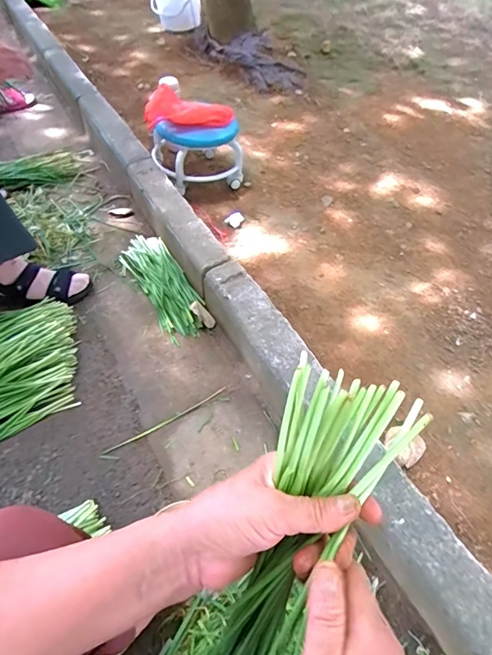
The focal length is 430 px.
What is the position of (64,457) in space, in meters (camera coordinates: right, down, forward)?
(-0.352, 0.254, 0.833)

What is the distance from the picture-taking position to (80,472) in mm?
812

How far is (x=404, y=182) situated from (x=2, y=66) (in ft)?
3.904

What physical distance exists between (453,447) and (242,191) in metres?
0.957

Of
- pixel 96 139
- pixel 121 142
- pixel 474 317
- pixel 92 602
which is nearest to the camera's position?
pixel 92 602

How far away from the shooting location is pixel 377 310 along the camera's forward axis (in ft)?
3.579

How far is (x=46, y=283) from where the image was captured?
1074mm

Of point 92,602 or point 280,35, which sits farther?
point 280,35

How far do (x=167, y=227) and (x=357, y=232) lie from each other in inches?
22.24

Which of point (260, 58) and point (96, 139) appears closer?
point (96, 139)

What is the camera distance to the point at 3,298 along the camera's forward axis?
3.523ft

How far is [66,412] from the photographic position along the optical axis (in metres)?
0.893

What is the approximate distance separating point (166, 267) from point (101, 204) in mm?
396

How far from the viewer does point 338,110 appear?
5.769 feet

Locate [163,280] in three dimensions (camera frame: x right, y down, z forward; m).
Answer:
(-0.211, -0.119, 1.093)

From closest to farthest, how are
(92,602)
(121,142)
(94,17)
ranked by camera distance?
(92,602)
(121,142)
(94,17)

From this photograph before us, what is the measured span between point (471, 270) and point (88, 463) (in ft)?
3.579

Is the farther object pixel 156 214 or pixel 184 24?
pixel 184 24

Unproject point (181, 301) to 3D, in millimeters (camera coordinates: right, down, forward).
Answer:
(-157, -65, 1050)

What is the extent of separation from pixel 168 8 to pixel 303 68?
688 millimetres

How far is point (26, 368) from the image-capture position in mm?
900

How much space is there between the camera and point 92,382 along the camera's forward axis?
0.948 m

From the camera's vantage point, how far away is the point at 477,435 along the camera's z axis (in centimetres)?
88.2
